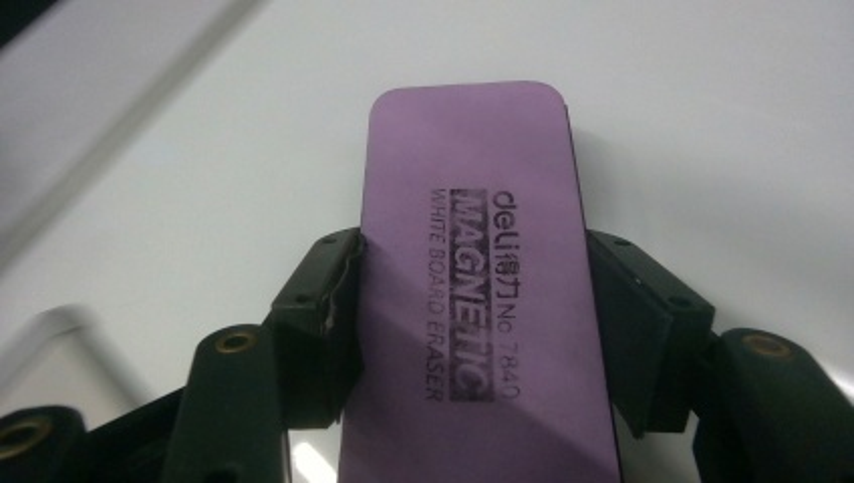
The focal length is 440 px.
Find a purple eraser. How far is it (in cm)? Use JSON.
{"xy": [478, 407], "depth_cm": 7.5}
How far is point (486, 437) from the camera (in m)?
0.074
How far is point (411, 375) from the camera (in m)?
0.078
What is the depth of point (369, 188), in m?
0.092
